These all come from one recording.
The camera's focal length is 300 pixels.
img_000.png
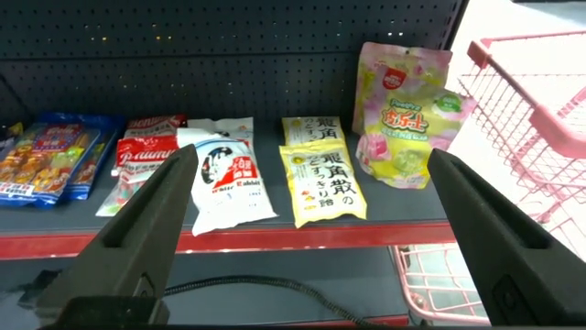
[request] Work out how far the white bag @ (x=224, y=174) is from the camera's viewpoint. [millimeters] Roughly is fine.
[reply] 511mm
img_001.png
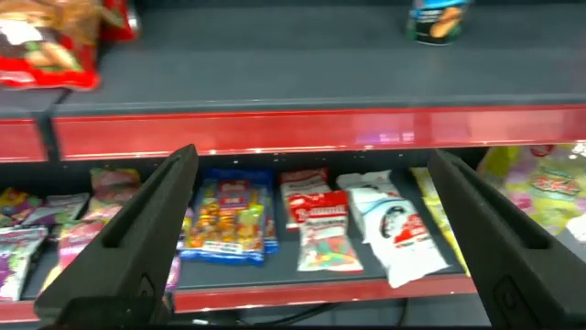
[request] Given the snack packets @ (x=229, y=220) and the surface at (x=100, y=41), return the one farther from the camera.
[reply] The snack packets @ (x=229, y=220)
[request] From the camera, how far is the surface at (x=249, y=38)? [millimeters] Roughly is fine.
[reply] 402mm
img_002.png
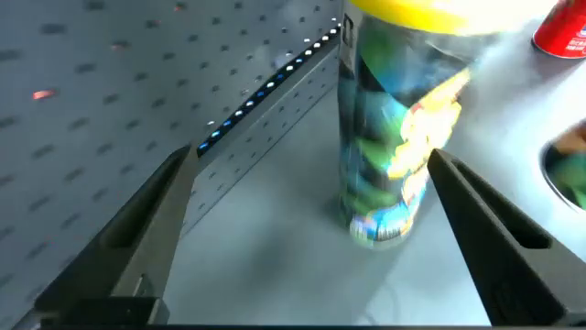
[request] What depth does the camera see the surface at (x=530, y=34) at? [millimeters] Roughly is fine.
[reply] 407mm
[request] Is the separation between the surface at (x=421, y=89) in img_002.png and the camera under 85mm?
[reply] No
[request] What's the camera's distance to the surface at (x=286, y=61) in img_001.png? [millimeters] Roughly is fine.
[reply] 351mm
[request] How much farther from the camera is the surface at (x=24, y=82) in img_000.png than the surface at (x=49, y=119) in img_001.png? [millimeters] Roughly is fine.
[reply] 317mm
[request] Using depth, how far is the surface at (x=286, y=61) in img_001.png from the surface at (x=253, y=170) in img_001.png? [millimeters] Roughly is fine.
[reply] 398mm
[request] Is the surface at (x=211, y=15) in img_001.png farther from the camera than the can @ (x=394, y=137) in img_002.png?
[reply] Yes
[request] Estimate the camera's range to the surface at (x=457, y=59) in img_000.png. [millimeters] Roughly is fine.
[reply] 588mm
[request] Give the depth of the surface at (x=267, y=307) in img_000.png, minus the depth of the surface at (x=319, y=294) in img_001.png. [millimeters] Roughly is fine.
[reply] 212mm
